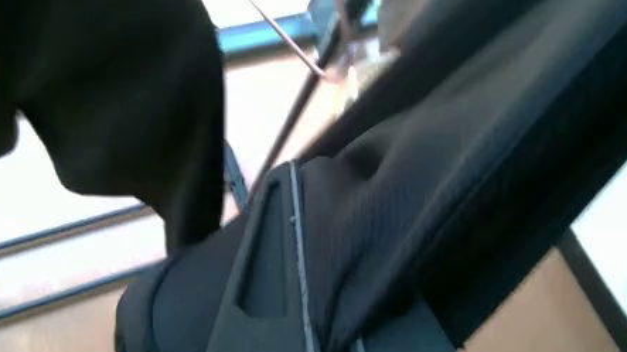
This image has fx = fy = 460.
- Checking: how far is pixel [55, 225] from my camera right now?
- Approximately 1131mm.
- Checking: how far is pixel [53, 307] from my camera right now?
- Approximately 1048mm.
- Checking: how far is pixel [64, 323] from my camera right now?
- Approximately 1041mm.
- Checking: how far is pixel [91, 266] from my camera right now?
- Approximately 1114mm.
